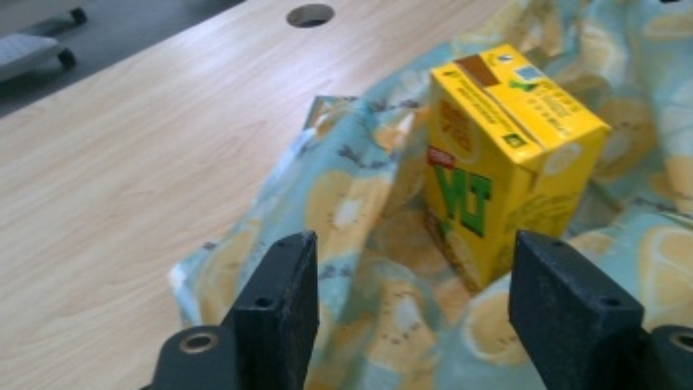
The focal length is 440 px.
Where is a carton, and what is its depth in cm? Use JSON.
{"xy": [504, 151], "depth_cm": 15.2}
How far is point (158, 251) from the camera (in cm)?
27.4
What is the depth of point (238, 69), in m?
0.392
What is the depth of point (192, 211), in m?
0.292
